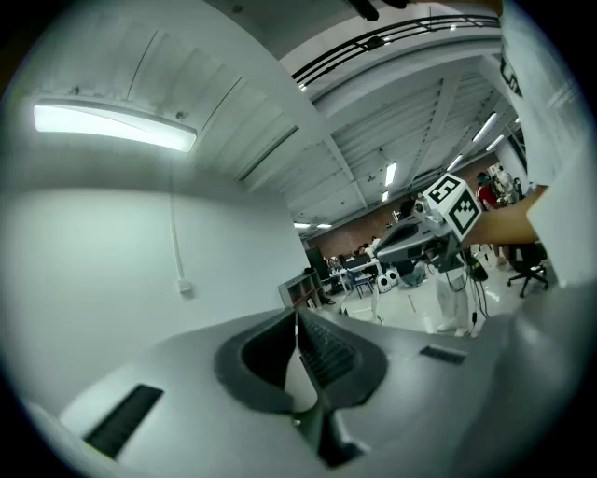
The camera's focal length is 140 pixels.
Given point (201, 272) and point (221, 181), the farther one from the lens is point (221, 181).
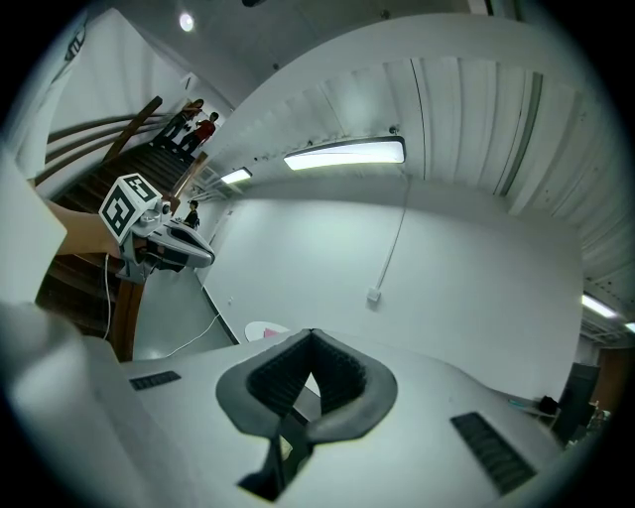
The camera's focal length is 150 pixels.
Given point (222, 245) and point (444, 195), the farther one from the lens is point (222, 245).
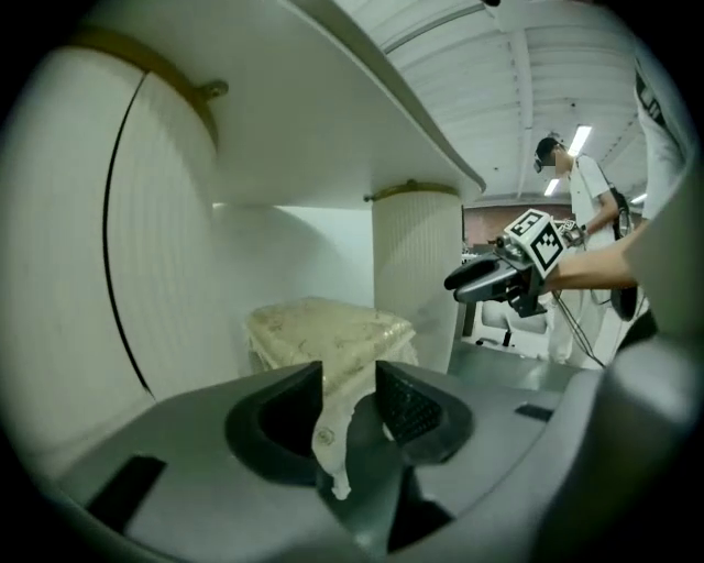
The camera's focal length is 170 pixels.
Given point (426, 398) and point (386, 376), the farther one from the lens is point (386, 376).
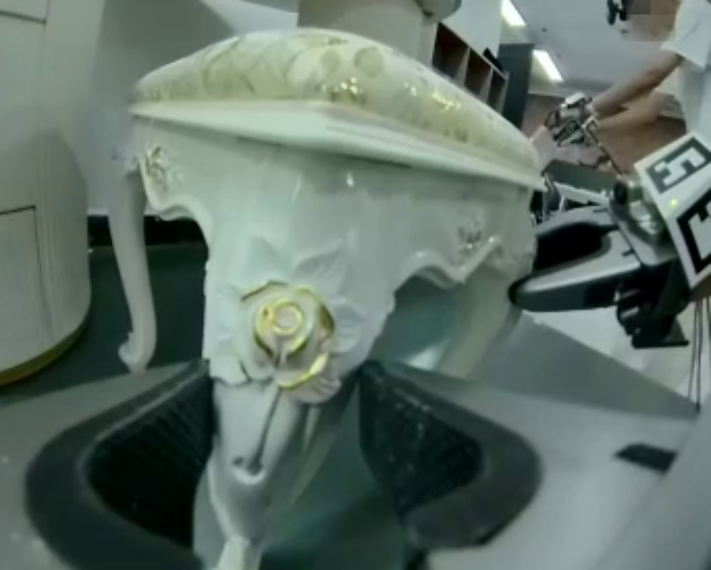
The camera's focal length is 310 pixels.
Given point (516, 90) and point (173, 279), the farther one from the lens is point (516, 90).
